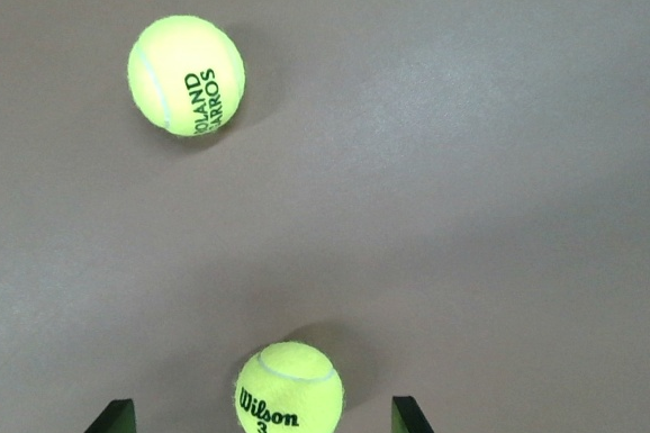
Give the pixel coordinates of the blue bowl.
I can't find the blue bowl in this picture.

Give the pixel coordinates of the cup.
I can't tell, because I don't see any cup.

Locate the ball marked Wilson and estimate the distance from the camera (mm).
<289, 398>, 247 millimeters

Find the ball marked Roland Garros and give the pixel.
<187, 73>

